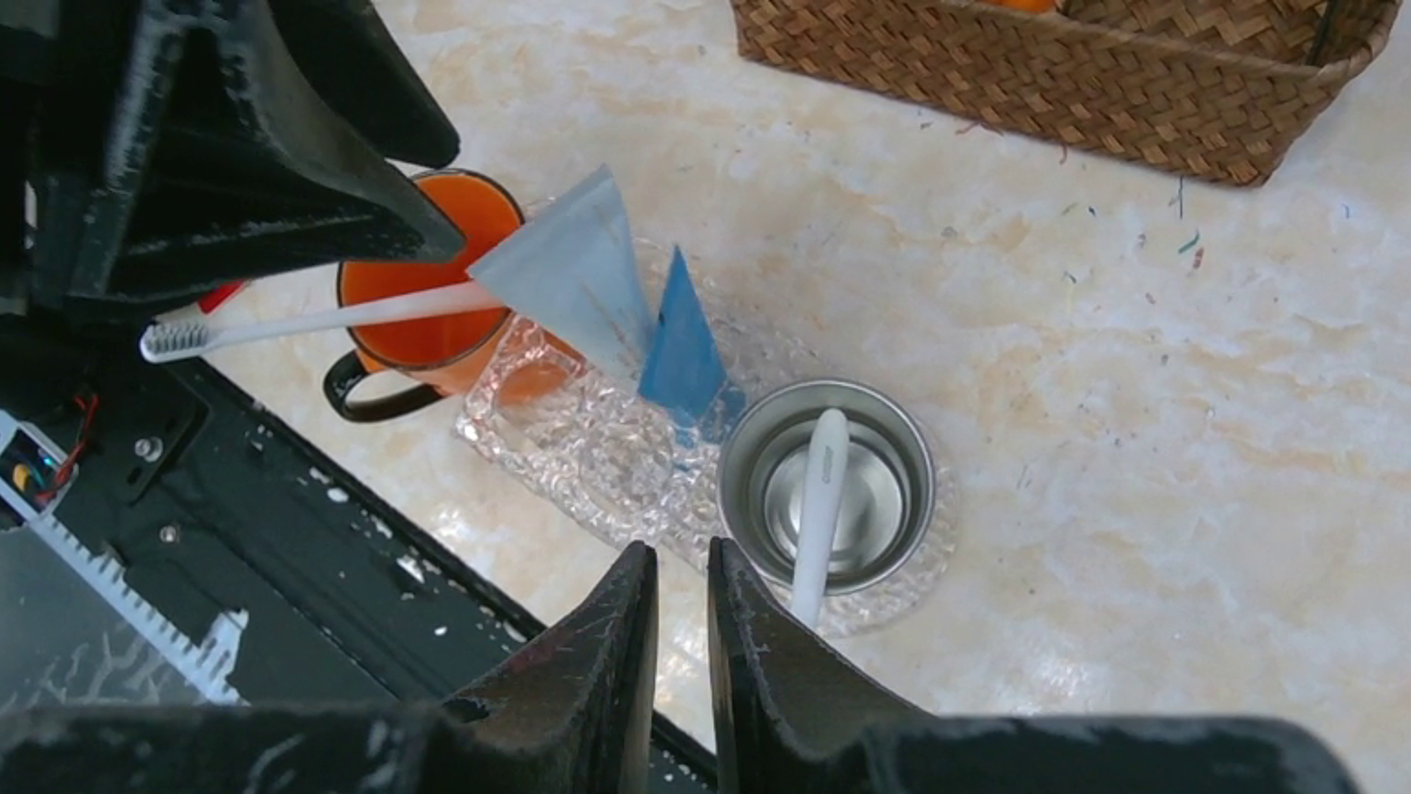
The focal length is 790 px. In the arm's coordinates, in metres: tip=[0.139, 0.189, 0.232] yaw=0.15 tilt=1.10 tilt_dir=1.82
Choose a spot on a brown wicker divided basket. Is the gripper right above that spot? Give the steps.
Brown wicker divided basket: at (1168, 83)
Where the gripper would land: (789, 593)
Offset right in the picture ≈ 0.158 m
Offset up in the picture ≈ 0.191 m
Picture right, in the arm's axes = (cos(yaw), sin(yaw)) = (cos(0.15), sin(0.15)) = (0.989, 0.149)
Picture up, in the arm's axes = (-sin(yaw), cos(yaw)) = (-0.149, 0.989)
Move = offset right × picture right + offset up × picture up = 0.158 × (0.989, 0.149) + 0.191 × (-0.149, 0.989) = (0.128, 0.212) m
New position = tip + move = (0.139, 0.189) + (0.128, 0.212) = (0.267, 0.401) m
Length of the move = √(0.128² + 0.212²) = 0.248 m
Lined up (within 0.02 m)? 0.248 ≥ 0.02, so no
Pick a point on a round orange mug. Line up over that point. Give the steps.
Round orange mug: at (387, 348)
Where the gripper would land: (789, 593)
Offset right in the picture ≈ -0.160 m
Offset up in the picture ≈ 0.100 m
Picture right, in the arm's axes = (cos(yaw), sin(yaw)) = (cos(0.15), sin(0.15)) = (0.989, 0.149)
Picture up, in the arm's axes = (-sin(yaw), cos(yaw)) = (-0.149, 0.989)
Move = offset right × picture right + offset up × picture up = -0.160 × (0.989, 0.149) + 0.100 × (-0.149, 0.989) = (-0.173, 0.075) m
New position = tip + move = (0.139, 0.189) + (-0.173, 0.075) = (-0.034, 0.264) m
Length of the move = √((-0.173)² + 0.075²) = 0.189 m
Lined up to begin with (within 0.02 m)? 0.189 ≥ 0.02, so no
